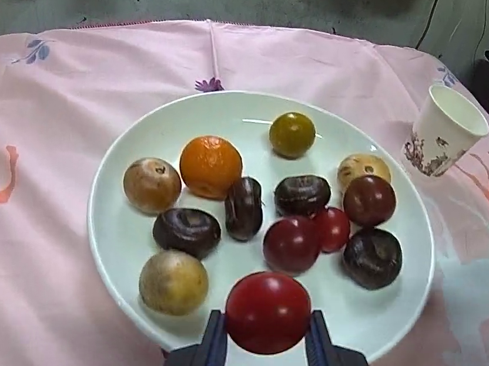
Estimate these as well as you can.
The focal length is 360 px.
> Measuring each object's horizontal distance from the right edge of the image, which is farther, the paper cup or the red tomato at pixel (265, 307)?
the red tomato
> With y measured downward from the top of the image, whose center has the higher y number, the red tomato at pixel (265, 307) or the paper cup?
the red tomato
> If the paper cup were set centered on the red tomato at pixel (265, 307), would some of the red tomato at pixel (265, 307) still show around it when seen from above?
no
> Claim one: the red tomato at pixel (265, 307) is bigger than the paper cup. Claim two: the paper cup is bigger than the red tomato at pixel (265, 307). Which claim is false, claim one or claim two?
claim one
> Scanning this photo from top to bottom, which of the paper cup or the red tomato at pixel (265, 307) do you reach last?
the red tomato
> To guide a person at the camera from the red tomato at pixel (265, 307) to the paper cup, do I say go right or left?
right
